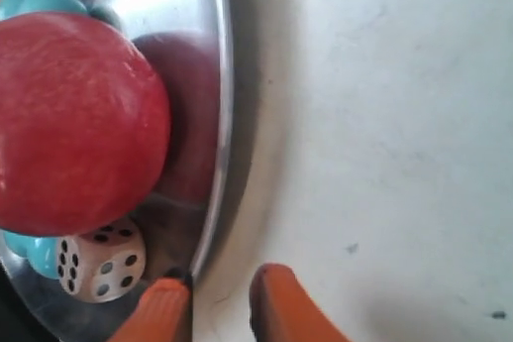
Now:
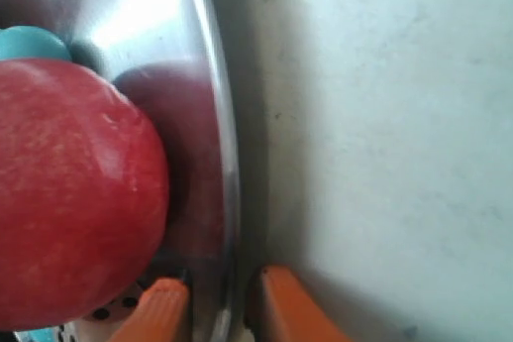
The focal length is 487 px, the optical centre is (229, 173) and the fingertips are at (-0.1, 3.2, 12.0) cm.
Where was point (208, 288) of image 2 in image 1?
[191, 229]
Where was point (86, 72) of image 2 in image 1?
[112, 30]
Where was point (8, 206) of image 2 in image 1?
[49, 122]
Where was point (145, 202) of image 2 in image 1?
[152, 138]
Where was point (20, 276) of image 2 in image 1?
[52, 178]
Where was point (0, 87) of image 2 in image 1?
[48, 30]
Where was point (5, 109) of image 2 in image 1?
[52, 47]
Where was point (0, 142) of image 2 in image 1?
[47, 72]
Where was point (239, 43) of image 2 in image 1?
[243, 20]
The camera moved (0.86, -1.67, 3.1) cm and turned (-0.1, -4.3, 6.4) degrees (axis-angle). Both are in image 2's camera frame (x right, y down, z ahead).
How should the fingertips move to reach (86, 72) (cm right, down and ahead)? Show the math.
Match in image 1: (112, 30)
Lens distortion: small
Without the rotation = (112, 30) rotated by (0.1, 4.3, -6.4) degrees = (135, 43)
Shift in x = 135 - 86 = 49 px
Pixels from centre = 135 - 229 = -94 px
Depth = (focal length · move right - pixels from centre · move ahead) / shift = (487 · 0.86 - (-94) · 3.1) / 49 = (418.82 - (-291.4)) / 49 = 710.22 / 49 = 14.5 cm
Right of the camera = (x - centre x) · depth / focal length = (86 - 229) · 14.5 / 487 = -4.3 cm
Down from the camera = (y - centre y) · depth / focal length = (72 - 173) · 14.5 / 487 = -3.0 cm
Offset = (right, down, depth) - fingertips = (-4.3, -3.0, 14.5) - (-0.1, 3.2, 12.0) = (-4.2, -6.2, 2.5) cm
If I closed now, would that point be between the fingertips? no
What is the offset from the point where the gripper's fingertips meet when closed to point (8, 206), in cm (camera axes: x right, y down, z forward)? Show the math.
Match in image 1: (49, 122)
Lens distortion: small
Without the rotation = (49, 122) rotated by (0.1, 4.3, -6.4) degrees = (85, 140)
Shift in x = 85 - 8 = 77 px
Pixels from centre = 85 - 229 = -144 px
Depth = (focal length · move right - pixels from centre · move ahead) / shift = (487 · 0.86 - (-144) · 3.1) / 77 = (418.82 - (-446.4)) / 77 = 865.22 / 77 = 11.2 cm
Right of the camera = (x - centre x) · depth / focal length = (8 - 229) · 11.2 / 487 = -5.1 cm
Down from the camera = (y - centre y) · depth / focal length = (206 - 173) · 11.2 / 487 = 0.8 cm
Offset = (right, down, depth) - fingertips = (-5.1, 0.8, 11.2) - (-0.1, 3.2, 12.0) = (-5.0, -2.4, -0.8) cm
If I closed now, would that point be between the fingertips? no
